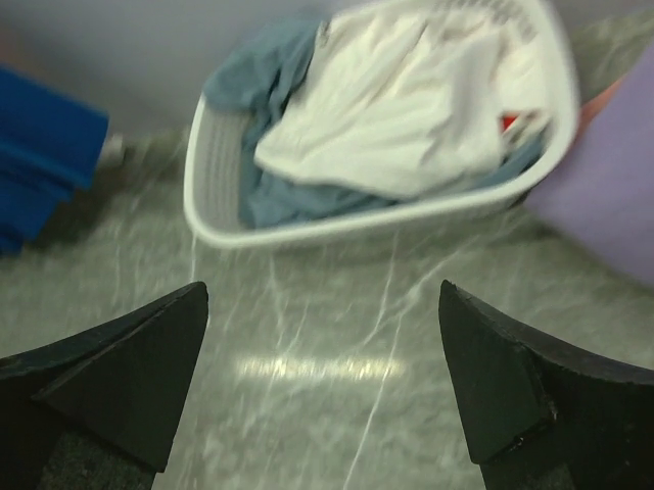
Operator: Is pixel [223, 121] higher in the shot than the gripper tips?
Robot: yes
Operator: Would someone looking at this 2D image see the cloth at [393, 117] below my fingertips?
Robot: no
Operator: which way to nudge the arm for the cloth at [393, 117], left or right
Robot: right
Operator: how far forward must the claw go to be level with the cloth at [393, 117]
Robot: roughly 24.2 cm
